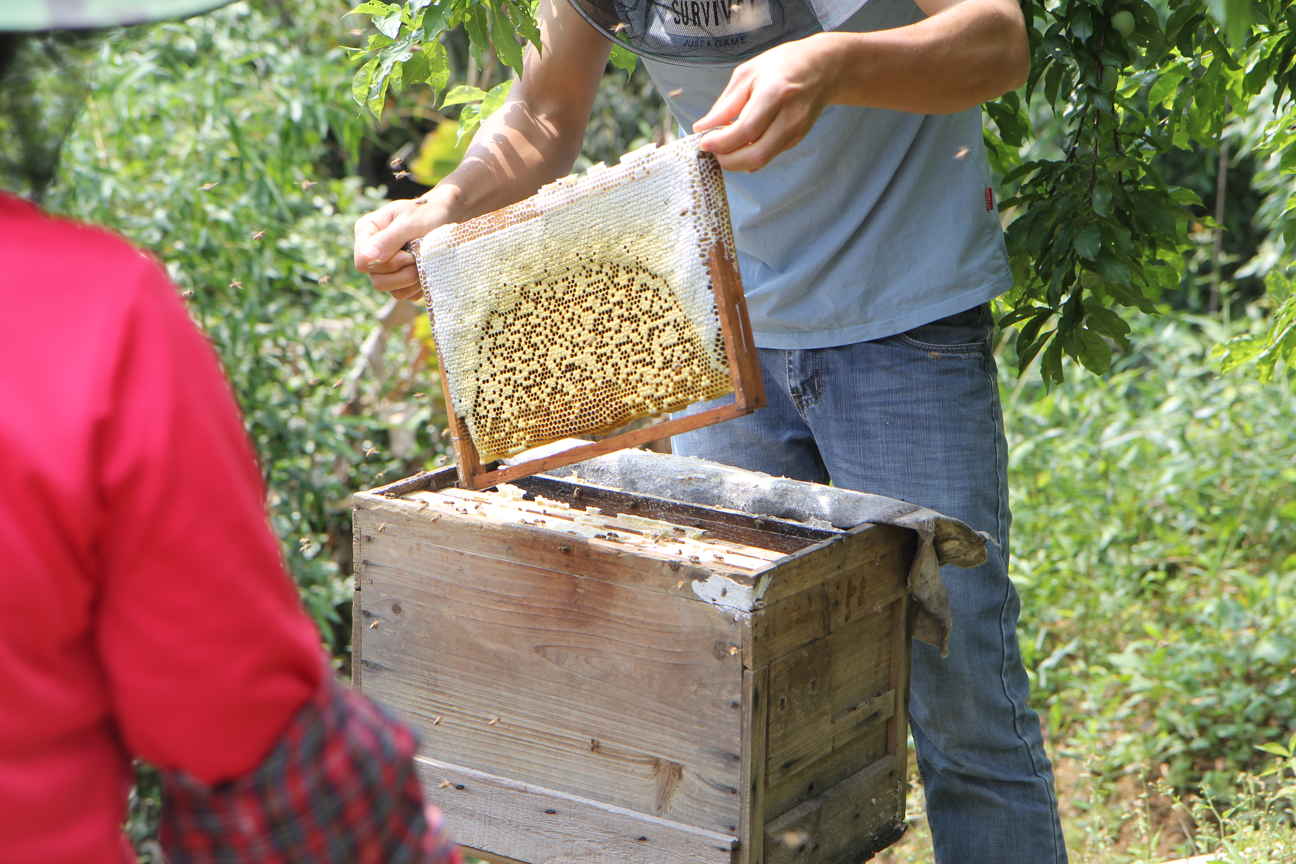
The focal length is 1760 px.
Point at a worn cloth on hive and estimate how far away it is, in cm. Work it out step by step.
Location: (797, 507)
Endpoints: (521, 456), (984, 561)
Apparent size = √((984 − 521)² + (561 − 456)²) = 475 px
True size ≈ 58.3 cm
Distance = focal length × true size ÷ apparent size = 1760 × 58.3 ÷ 475 = 216.0 cm
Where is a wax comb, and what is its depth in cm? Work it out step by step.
Location: (590, 314)
Endpoints: (447, 404), (727, 226)
Apparent size = √((727 − 447)² + (404 − 226)²) = 332 px
True size ≈ 39.5 cm
Distance = focal length × true size ÷ apparent size = 1760 × 39.5 ÷ 332 = 209.4 cm
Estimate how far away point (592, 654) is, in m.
2.036
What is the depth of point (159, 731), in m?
1.313
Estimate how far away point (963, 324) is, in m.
2.319
